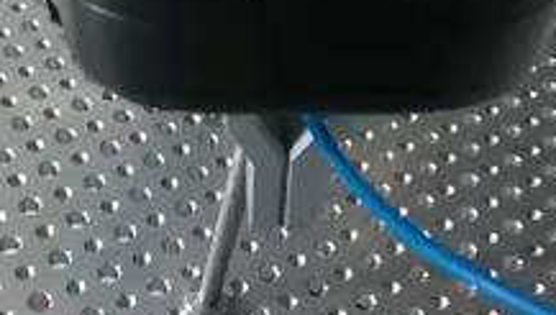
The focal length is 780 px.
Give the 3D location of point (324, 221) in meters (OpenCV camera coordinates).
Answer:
(0.020, 0.027, 0.333)

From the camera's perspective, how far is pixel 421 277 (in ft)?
1.081

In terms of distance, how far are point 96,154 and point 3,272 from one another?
0.067 m

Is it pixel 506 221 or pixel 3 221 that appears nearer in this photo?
pixel 3 221

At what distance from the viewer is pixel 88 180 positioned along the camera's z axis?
325mm

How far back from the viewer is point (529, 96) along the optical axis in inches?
16.23

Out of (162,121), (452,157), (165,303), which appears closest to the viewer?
(165,303)

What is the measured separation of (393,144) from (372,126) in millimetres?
13

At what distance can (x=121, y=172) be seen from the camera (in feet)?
1.091

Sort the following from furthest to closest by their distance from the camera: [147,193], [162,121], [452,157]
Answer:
1. [452,157]
2. [162,121]
3. [147,193]

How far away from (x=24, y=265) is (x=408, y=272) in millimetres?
155

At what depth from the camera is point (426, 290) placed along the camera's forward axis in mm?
322

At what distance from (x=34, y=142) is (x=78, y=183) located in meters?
0.030

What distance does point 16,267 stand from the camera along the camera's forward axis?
11.45 inches

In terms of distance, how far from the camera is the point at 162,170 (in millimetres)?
334

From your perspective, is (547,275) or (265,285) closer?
(265,285)

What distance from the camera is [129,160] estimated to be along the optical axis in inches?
13.15

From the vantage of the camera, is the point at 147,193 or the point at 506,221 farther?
the point at 506,221

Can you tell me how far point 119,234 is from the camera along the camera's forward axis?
31.4cm

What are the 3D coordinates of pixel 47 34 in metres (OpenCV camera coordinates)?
(-0.112, -0.060, 0.372)

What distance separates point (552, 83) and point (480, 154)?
0.249ft

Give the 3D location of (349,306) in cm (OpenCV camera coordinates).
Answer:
(2.8, 5.9, 31.0)

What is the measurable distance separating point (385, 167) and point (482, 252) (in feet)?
0.185
